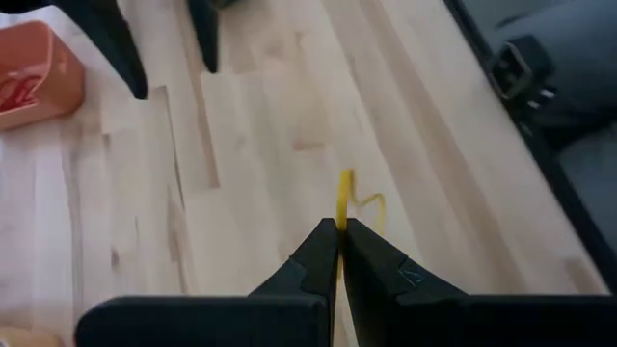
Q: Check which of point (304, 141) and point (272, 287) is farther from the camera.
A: point (304, 141)
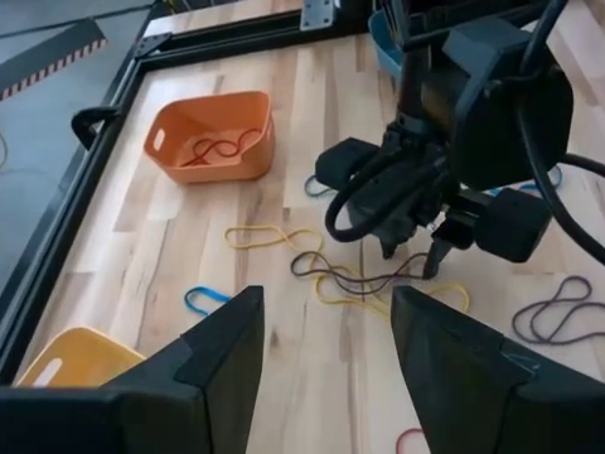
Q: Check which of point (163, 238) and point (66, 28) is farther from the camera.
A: point (66, 28)
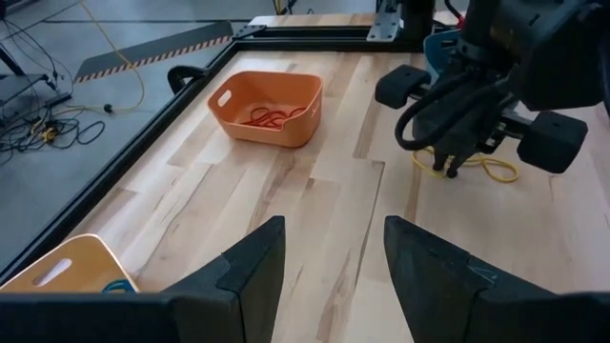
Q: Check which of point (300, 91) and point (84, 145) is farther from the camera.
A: point (84, 145)
